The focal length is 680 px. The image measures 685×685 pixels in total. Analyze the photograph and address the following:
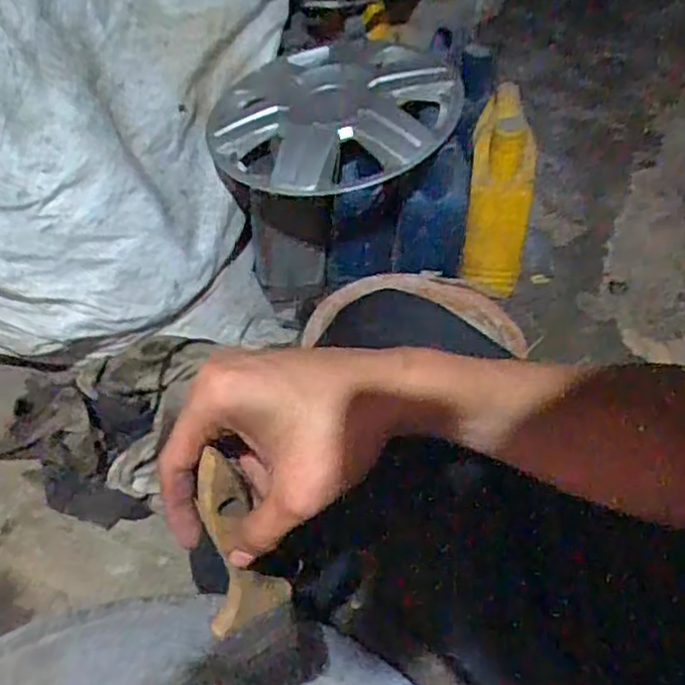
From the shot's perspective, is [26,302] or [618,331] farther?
[618,331]

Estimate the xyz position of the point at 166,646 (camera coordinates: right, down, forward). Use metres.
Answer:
(-0.124, 0.214, 0.477)

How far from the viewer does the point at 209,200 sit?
0.989 metres

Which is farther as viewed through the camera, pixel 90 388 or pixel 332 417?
pixel 90 388

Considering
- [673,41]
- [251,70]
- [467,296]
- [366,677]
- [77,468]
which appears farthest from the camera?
[673,41]

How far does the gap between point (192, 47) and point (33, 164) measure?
326mm

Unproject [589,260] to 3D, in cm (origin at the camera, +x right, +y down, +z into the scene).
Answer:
(40.7, -13.6, 113.1)

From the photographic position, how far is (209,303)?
978mm

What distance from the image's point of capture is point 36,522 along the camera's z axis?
2.683 ft

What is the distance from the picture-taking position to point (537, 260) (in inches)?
43.52

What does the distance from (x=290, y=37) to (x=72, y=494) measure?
82.7cm

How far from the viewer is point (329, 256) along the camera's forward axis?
3.487 feet

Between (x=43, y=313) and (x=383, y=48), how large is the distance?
1.960 ft

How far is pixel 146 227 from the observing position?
2.902 feet

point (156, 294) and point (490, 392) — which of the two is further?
point (156, 294)

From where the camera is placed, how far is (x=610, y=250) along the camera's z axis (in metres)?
1.149

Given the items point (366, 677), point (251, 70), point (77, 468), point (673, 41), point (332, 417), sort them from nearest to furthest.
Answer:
point (332, 417), point (366, 677), point (77, 468), point (251, 70), point (673, 41)

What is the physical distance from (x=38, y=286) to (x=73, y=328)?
0.230 feet

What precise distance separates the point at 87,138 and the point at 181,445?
0.657 meters

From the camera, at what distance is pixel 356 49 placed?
3.138 ft

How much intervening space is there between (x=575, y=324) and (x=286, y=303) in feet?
1.455

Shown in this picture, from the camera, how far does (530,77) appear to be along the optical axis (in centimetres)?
125.3

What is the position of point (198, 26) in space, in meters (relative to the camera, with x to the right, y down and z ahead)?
(-0.214, -0.471, 1.006)
